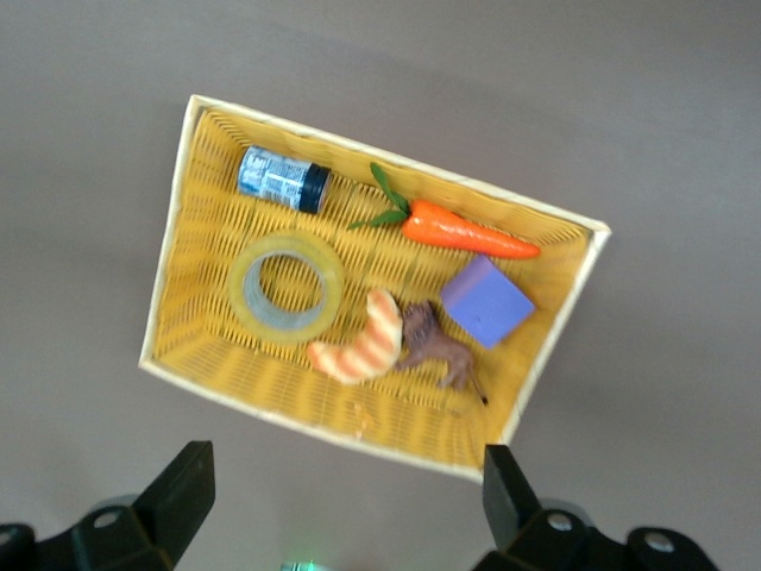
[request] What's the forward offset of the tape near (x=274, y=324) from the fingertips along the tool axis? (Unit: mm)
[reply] 310 mm.
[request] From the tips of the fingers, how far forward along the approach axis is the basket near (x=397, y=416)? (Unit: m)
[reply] 0.33 m.
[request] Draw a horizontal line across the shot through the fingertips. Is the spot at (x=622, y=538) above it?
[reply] No.
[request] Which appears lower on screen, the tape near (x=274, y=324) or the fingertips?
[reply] The fingertips.
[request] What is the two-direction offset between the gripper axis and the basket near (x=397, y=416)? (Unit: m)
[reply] Right by 0.03 m and down by 0.12 m.
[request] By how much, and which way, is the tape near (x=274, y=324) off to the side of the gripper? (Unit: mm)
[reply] Left by 98 mm.
